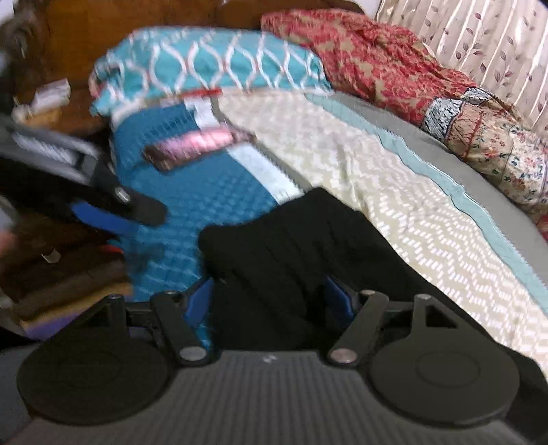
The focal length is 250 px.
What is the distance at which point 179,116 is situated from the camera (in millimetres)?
399

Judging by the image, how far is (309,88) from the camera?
677mm

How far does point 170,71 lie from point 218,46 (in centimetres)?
15.3

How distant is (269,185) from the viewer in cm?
28.7

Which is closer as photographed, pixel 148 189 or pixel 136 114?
pixel 148 189

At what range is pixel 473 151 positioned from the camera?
472mm

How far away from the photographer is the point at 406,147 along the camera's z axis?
483 millimetres

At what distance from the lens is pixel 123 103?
1.411ft

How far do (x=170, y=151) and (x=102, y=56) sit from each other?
0.614 meters

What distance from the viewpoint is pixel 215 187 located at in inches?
10.36

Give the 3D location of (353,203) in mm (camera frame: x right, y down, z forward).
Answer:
(99, -18, 287)

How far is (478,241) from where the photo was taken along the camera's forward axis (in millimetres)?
294

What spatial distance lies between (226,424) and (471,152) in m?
0.711

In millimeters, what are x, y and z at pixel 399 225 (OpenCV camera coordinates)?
(154, 8, 274)

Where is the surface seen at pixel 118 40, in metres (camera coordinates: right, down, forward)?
(-0.468, -0.557, 0.546)

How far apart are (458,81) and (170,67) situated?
0.949m

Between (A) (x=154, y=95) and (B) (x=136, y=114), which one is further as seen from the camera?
(A) (x=154, y=95)

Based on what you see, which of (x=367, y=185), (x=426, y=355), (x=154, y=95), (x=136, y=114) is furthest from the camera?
(x=154, y=95)

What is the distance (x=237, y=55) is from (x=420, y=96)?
0.503m

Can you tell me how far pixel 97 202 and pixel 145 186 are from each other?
5.87 inches

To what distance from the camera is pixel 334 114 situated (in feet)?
1.793

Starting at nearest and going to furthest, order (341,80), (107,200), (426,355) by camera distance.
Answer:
(426,355) < (107,200) < (341,80)
